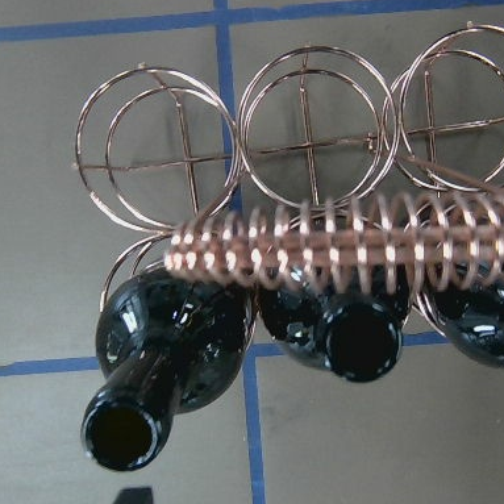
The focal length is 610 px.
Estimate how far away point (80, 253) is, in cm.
44.2
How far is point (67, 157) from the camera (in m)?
0.434
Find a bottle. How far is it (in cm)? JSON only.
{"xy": [173, 337], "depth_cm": 24.6}
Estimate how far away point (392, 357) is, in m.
0.194
